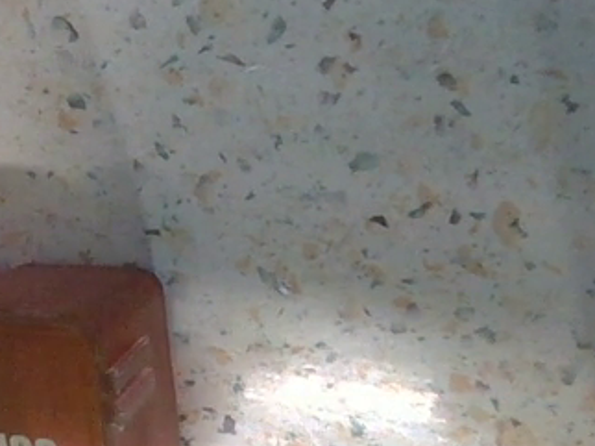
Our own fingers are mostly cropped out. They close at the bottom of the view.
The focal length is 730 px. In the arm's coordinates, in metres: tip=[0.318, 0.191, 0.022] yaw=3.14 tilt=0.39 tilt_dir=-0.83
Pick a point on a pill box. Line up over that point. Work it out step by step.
Pill box: at (45, 428)
Going straight down, the gripper lands at: (310, 393)
Offset right in the picture ≈ -0.029 m
Offset up in the picture ≈ 0.002 m
Picture right, in the arm's axes = (cos(yaw), sin(yaw)) = (cos(3.14), sin(3.14)) = (-1.000, 0.002)
Picture up, in the arm's axes = (-sin(yaw), cos(yaw)) = (-0.002, -1.000)
Move = offset right × picture right + offset up × picture up = -0.029 × (-1.000, 0.002) + 0.002 × (-0.002, -1.000) = (0.029, -0.002) m
New position = tip + move = (0.318, 0.191) + (0.029, -0.002) = (0.347, 0.189) m
Distance to move = √(0.029² + (-0.002)²) = 0.029 m
Already lined up (within 0.02 m)? 0.029 ≥ 0.02, so no
